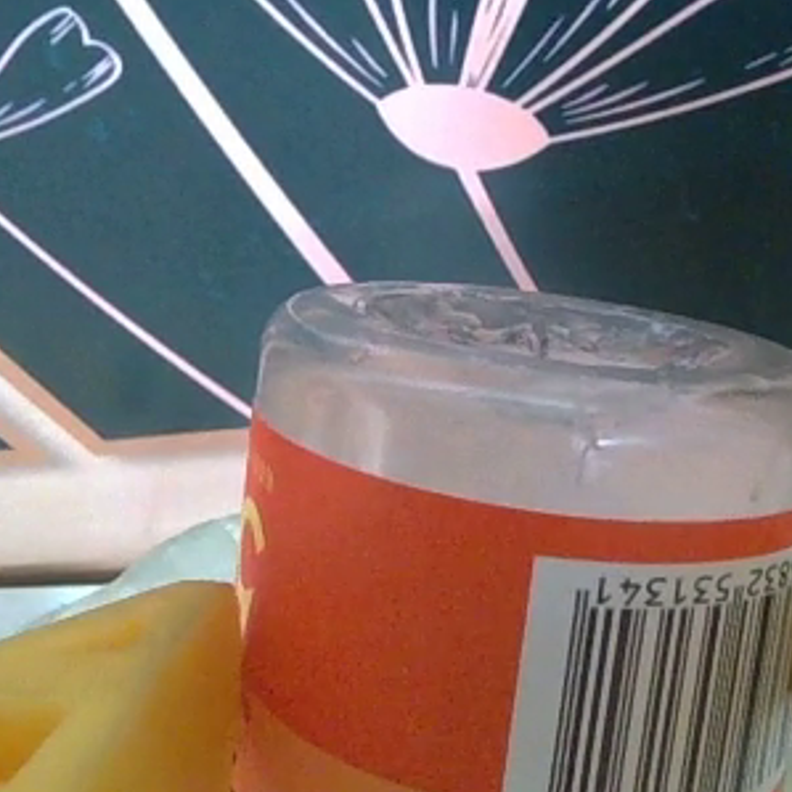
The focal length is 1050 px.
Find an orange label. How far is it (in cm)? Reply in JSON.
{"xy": [403, 637], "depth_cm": 8.3}
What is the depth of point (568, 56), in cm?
24.9
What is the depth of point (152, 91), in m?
0.27
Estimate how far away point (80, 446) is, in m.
0.42
